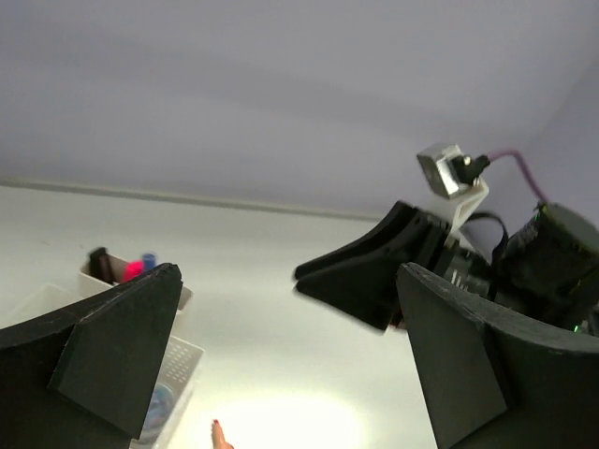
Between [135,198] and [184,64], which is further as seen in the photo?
[135,198]

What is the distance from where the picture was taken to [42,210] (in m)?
0.606

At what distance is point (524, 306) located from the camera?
28.1cm

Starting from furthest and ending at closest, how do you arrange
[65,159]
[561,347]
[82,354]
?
[65,159] > [82,354] > [561,347]

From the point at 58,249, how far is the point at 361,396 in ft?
1.694

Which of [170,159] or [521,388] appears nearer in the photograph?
[521,388]

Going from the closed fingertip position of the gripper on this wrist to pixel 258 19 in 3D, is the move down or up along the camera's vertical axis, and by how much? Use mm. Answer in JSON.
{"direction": "up", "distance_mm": 354}

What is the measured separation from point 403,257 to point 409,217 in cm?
5.3

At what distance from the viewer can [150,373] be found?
0.400 feet

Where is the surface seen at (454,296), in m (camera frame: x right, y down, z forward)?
(0.043, 0.019, 0.103)

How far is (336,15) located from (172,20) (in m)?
0.263

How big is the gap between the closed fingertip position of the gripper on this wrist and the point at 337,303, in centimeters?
14.7

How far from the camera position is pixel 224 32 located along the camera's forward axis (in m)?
0.582

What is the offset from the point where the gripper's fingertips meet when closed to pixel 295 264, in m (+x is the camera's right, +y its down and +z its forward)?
(-0.008, 0.050, 0.561)

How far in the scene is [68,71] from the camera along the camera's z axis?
565 millimetres

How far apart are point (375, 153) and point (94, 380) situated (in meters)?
0.788

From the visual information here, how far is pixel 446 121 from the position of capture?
31.68 inches

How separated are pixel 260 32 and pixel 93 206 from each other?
41.9 centimetres

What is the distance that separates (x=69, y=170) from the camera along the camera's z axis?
0.671m

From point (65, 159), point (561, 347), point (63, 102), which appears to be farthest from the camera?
point (65, 159)

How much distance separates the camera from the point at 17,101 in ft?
1.883

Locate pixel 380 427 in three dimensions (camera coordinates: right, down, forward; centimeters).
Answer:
(11.2, 28.2, 52.0)

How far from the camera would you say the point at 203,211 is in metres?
0.735

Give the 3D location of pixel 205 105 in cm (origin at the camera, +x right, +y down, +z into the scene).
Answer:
(-17.3, -22.3, 65.3)

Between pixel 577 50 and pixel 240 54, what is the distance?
0.708m

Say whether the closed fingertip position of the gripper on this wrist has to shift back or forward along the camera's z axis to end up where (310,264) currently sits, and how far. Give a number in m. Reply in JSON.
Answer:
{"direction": "forward", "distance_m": 0.160}
